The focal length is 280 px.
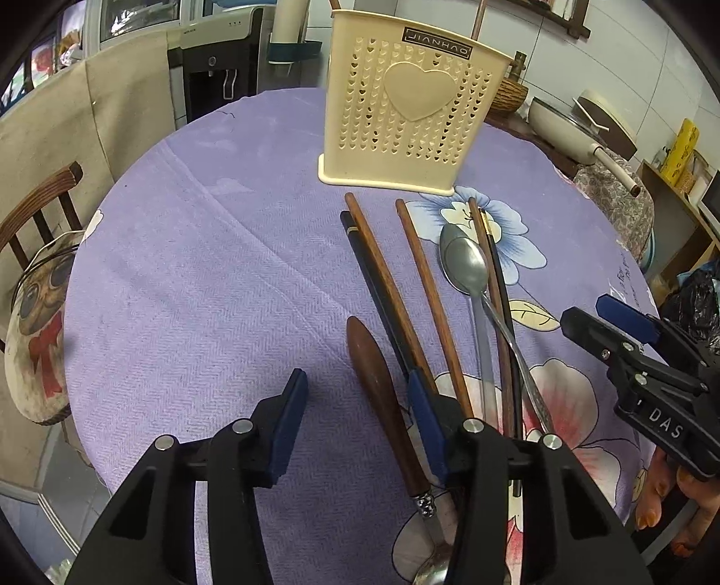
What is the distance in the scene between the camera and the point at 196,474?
0.061m

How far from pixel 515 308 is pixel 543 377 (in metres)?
0.054

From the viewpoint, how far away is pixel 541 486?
50 millimetres

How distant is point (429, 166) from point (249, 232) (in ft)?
0.540

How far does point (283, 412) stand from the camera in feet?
0.280

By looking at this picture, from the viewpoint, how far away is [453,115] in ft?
0.585

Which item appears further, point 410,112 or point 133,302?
point 410,112

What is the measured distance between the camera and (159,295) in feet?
0.459

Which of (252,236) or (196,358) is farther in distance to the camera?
(252,236)

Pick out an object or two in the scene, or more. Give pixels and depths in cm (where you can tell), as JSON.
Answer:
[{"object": "wooden-handled spoon", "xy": [380, 386], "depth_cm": 12.5}, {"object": "cream perforated utensil holder", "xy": [405, 107], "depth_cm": 17.1}, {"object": "wooden chair", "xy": [36, 213]}]

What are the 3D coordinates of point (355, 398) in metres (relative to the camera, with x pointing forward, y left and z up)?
(0.127, 0.002, -0.045)

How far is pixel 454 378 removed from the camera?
138mm

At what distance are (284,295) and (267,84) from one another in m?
0.819

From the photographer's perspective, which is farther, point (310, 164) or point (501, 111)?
point (501, 111)

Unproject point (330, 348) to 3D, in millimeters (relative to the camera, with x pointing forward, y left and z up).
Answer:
(140, 15, -23)

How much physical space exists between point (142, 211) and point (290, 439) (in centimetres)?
23.5

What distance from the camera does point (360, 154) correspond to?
209mm

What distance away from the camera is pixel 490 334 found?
0.161 metres
